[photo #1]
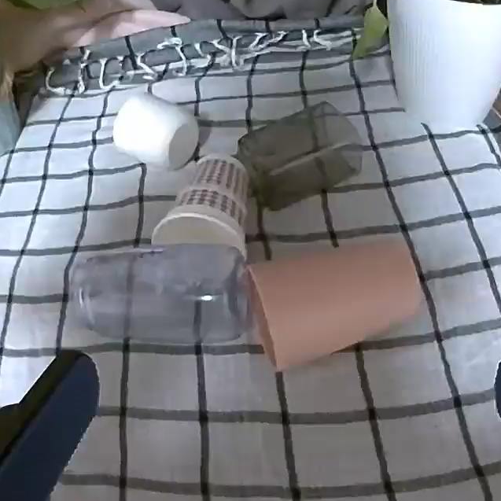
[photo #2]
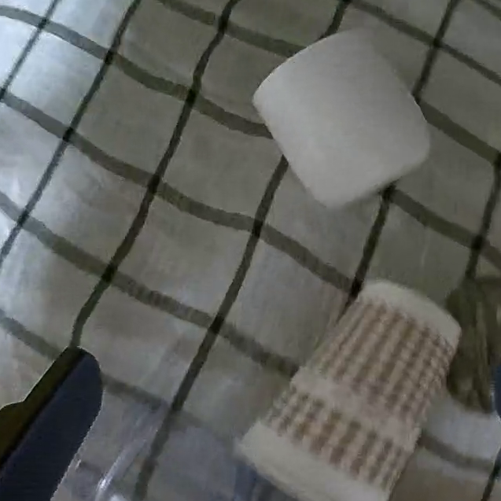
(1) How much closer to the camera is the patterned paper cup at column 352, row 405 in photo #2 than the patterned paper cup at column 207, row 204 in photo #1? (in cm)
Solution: 17.8
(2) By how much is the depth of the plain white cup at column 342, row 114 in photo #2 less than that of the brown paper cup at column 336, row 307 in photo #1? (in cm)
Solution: 10.1
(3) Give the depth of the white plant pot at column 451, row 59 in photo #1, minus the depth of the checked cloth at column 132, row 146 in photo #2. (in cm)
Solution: 16.7
